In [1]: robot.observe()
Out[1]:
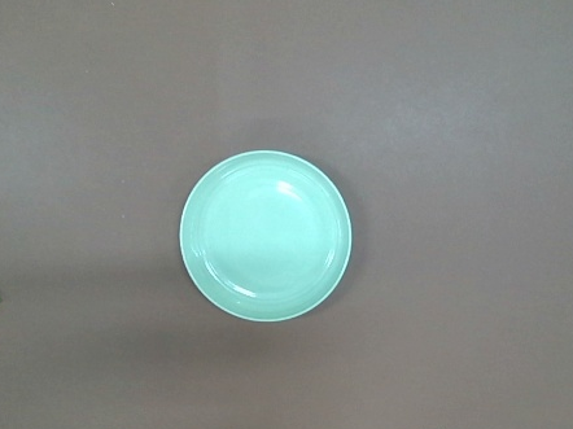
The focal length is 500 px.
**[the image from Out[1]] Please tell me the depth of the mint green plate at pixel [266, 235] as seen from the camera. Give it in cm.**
60.0

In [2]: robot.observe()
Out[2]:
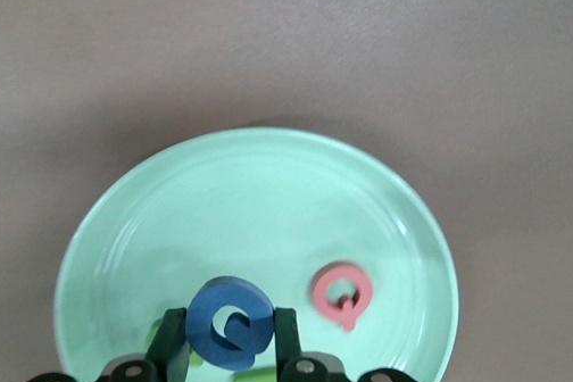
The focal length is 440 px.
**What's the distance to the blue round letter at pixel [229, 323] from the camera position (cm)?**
15.1

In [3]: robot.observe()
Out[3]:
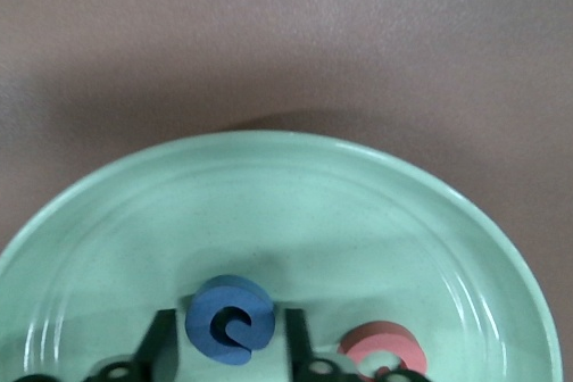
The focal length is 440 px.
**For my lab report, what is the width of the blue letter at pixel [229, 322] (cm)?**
3.1

